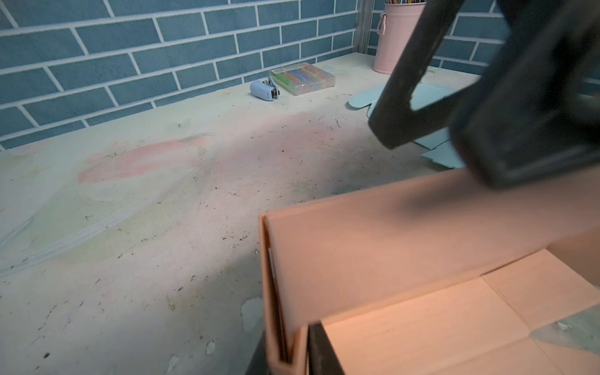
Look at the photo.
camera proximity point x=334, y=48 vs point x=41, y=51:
Point x=41, y=51.
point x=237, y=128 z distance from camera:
353 mm.
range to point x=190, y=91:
493 mm.
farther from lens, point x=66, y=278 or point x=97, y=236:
Point x=97, y=236.
